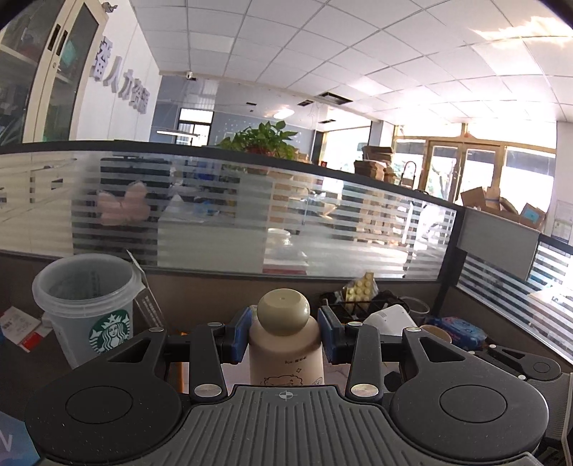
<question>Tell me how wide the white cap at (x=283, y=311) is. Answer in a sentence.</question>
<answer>It measures about 2.4 cm.</answer>
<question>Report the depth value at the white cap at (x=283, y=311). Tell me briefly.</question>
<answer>Looks like 11.7 cm.</answer>
